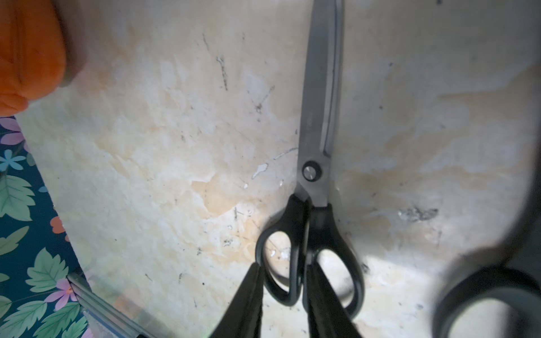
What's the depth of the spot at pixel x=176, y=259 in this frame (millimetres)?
It's about 180 millimetres away.

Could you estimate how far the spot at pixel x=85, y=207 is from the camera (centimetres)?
23.0 centimetres, roughly.

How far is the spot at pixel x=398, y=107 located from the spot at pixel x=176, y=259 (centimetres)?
About 20.5 centimetres.

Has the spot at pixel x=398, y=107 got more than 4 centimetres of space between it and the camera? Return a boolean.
true

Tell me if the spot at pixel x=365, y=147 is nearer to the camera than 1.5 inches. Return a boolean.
false

